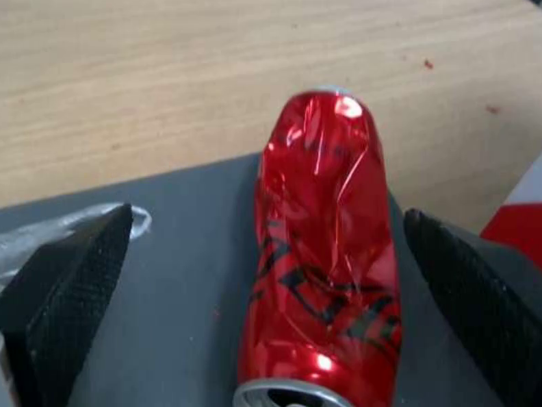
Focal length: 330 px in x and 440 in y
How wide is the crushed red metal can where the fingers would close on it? 65 mm.
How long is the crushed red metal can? 121 mm.
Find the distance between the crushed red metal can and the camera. 148 mm.
